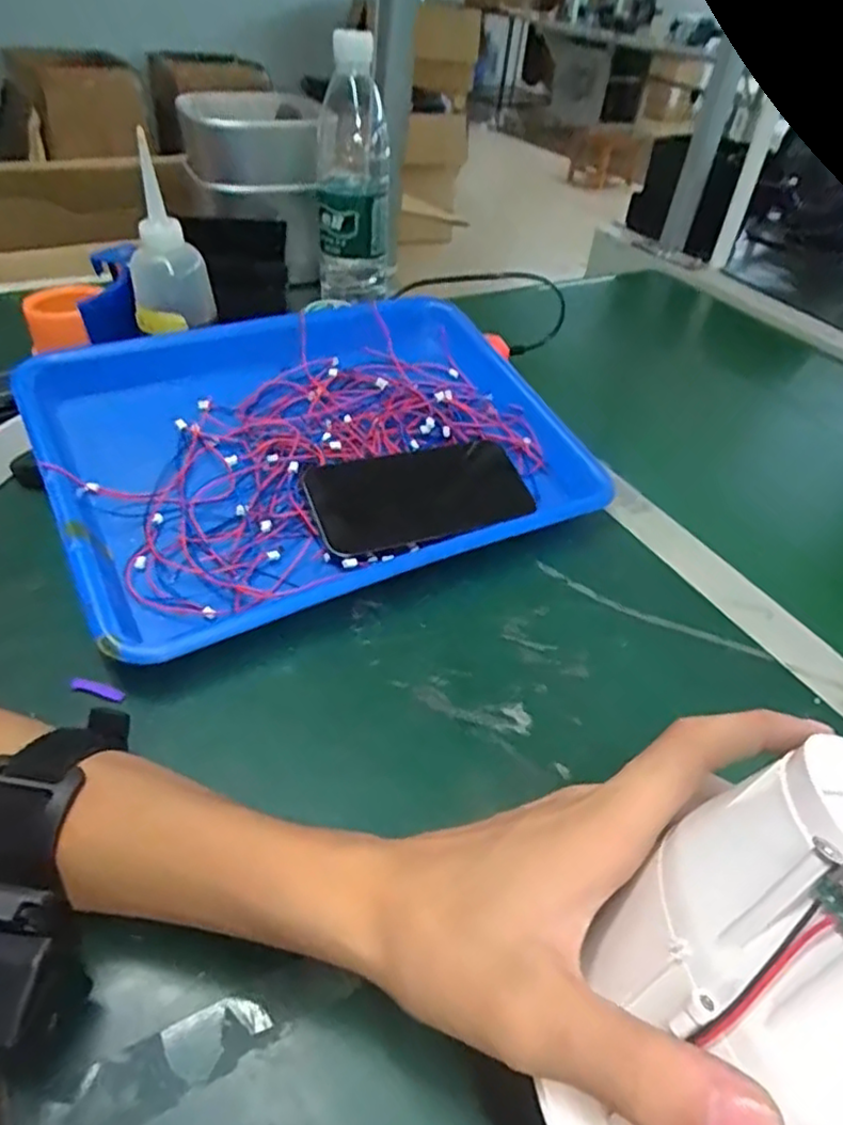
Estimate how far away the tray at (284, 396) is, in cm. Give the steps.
Endpoints: (78, 601), (576, 436)
Physical size: about 35.0 cm
Size in the image = sqrt((576 - 78)^2 + (601 - 436)^2) = 525 px
Focal length: about 690 px
Depth = focal length * physical size / size in the image = 690 * 35.0 / 525 = 46.0 cm
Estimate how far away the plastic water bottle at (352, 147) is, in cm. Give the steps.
Endpoints: (354, 29), (352, 302)
Physical size: about 24.7 cm
Size in the image = sqrt((354 - 352)^2 + (302 - 29)^2) = 273 px
Depth = focal length * physical size / size in the image = 690 * 24.7 / 273 = 62.4 cm
